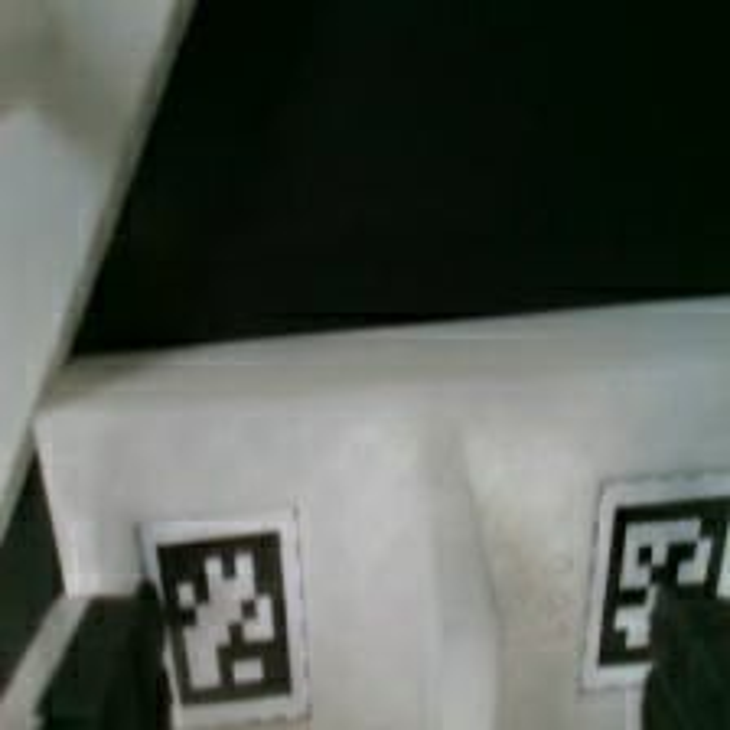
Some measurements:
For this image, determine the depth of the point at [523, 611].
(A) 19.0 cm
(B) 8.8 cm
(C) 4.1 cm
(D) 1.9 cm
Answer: (B) 8.8 cm
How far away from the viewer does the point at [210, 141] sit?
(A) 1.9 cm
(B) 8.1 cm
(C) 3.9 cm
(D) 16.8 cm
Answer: (B) 8.1 cm
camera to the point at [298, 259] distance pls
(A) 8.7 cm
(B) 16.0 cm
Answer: (A) 8.7 cm
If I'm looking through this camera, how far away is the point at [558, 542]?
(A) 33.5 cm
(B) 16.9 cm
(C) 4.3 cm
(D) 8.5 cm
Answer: (D) 8.5 cm
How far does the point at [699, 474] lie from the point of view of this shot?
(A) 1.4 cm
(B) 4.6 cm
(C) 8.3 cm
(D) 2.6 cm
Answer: (C) 8.3 cm
